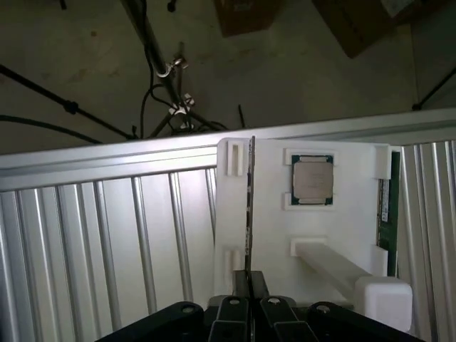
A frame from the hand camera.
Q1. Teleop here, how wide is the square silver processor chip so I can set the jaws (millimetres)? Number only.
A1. 43

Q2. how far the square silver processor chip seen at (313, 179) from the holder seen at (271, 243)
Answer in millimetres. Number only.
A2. 80

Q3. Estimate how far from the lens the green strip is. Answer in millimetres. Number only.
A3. 296

